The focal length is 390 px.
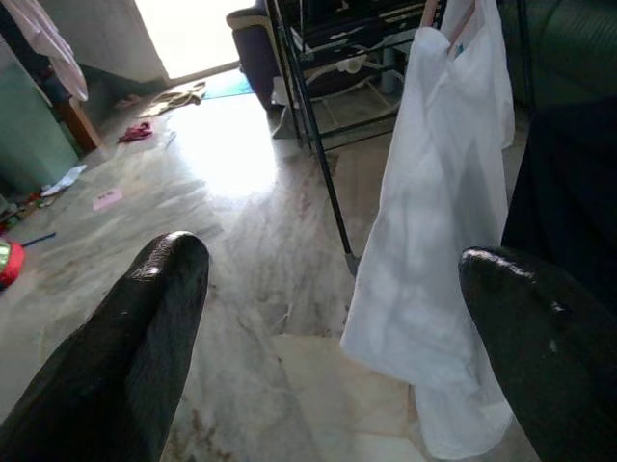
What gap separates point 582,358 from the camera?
6.1 centimetres

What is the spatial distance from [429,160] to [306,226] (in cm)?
100.2

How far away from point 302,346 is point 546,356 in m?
0.94

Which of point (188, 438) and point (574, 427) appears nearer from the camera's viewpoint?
point (574, 427)

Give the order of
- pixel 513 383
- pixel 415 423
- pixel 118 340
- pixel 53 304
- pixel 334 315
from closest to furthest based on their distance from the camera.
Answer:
pixel 118 340
pixel 513 383
pixel 415 423
pixel 334 315
pixel 53 304

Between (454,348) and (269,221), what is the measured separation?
1037mm

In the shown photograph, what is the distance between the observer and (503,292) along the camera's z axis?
0.274 ft

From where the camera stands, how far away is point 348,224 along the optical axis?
127.2 centimetres

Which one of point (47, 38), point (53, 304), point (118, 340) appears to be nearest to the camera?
point (118, 340)

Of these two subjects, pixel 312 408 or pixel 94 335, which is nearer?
pixel 94 335

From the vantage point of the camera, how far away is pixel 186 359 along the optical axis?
0.09m

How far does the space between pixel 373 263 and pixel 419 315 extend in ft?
0.23

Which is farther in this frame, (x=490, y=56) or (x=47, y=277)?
(x=47, y=277)

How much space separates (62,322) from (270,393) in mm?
743

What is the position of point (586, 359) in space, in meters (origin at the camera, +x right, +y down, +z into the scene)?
(0.043, 0.020, 0.061)

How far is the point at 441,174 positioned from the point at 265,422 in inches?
28.75

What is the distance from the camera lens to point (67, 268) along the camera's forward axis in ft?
4.63

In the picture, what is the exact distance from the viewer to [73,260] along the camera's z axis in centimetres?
144.0

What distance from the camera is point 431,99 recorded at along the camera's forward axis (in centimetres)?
30.2

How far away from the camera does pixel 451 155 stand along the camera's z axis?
33.6 centimetres

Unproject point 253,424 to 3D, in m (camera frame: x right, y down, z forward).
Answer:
(-0.127, 0.422, 0.847)

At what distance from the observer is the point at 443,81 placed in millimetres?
305

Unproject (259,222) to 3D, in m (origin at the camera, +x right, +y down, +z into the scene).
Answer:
(-0.182, -0.027, 1.381)
